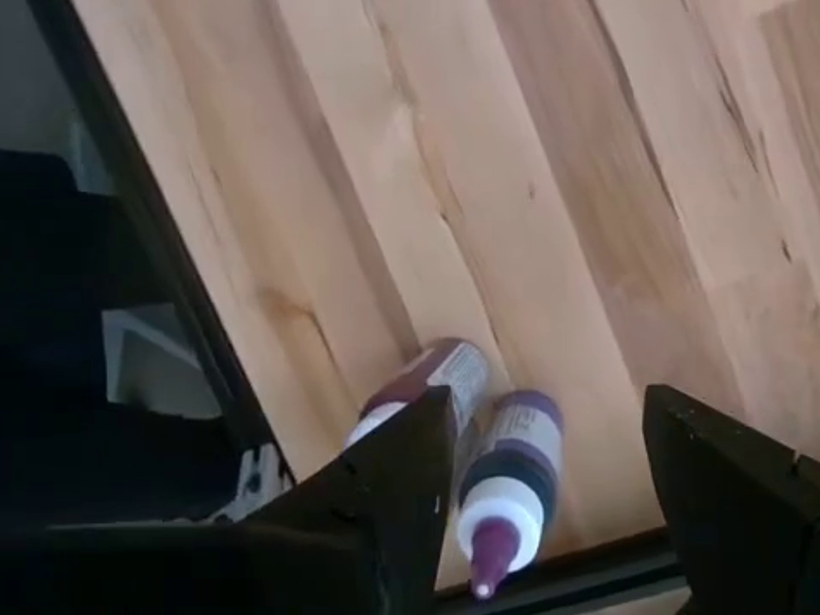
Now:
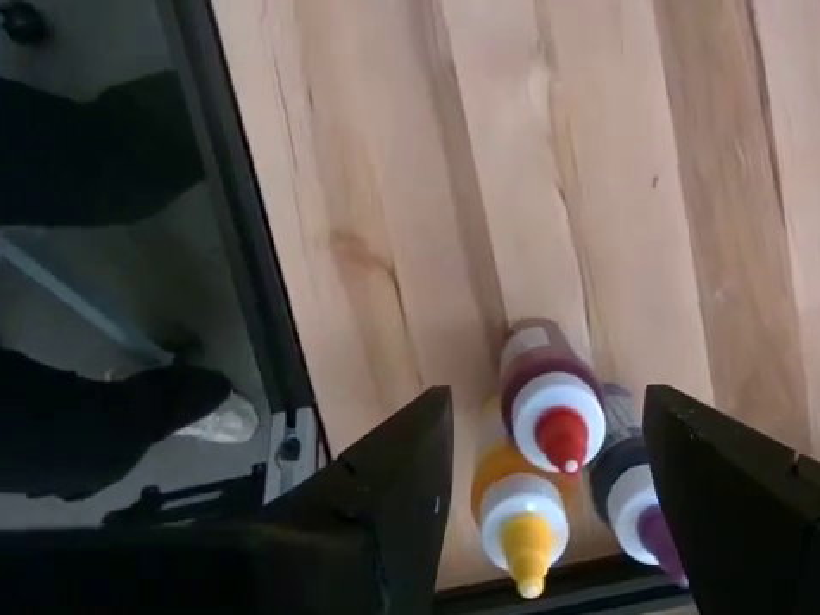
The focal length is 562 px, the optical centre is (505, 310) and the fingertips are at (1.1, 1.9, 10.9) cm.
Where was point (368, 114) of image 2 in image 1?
[265, 182]
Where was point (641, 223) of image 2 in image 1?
[527, 233]
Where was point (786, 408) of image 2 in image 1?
[716, 394]
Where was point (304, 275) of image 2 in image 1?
[243, 332]
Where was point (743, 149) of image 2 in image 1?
[614, 142]
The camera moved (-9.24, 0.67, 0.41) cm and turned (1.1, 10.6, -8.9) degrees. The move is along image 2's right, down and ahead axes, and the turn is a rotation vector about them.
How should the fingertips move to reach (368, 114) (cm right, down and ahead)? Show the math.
In image 1: (265, 182)
Lens distortion: small
Corrected for the turn = (265, 182) rotated by (-1.1, -10.6, 8.9) degrees = (157, 133)
Disparity in x = 157 - 368 = -211 px
Pixels from centre = 157 - 505 = -348 px
Depth = (focal length · move right - pixels from centre · move ahead) / disparity = (562 · (-9.24) - (-348) · 0.41) / (-211) = (-5192.88 - (-142.68)) / (-211) = -5050.2 / (-211) = 23.9 cm
Right of the camera = (x - centre x) · depth / focal length = (368 - 505) · 23.9 / 562 = -5.8 cm
Down from the camera = (y - centre y) · depth / focal length = (114 - 310) · 23.9 / 562 = -8.3 cm
Offset = (right, down, depth) - fingertips = (-5.8, -8.3, 23.9) - (1.1, 1.9, 10.9) = (-6.9, -10.2, 13.0) cm
Would the fingertips close on that exact spot? no
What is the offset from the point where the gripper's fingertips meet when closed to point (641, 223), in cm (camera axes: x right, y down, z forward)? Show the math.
In image 1: (527, 233)
Lens distortion: small
Corrected for the turn = (527, 233) rotated by (-1.1, -10.6, 8.9) degrees = (434, 240)
Disparity in x = 434 - 641 = -207 px
Pixels from centre = 434 - 505 = -71 px
Depth = (focal length · move right - pixels from centre · move ahead) / disparity = (562 · (-9.24) - (-71) · 0.41) / (-207) = (-5192.88 - (-29.11)) / (-207) = -5163.77 / (-207) = 24.9 cm
Right of the camera = (x - centre x) · depth / focal length = (641 - 505) · 24.9 / 562 = 6.0 cm
Down from the camera = (y - centre y) · depth / focal length = (223 - 310) · 24.9 / 562 = -3.9 cm
Offset = (right, down, depth) - fingertips = (6.0, -3.9, 24.9) - (1.1, 1.9, 10.9) = (4.9, -5.8, 14.0) cm
Would the fingertips close on that exact spot? no
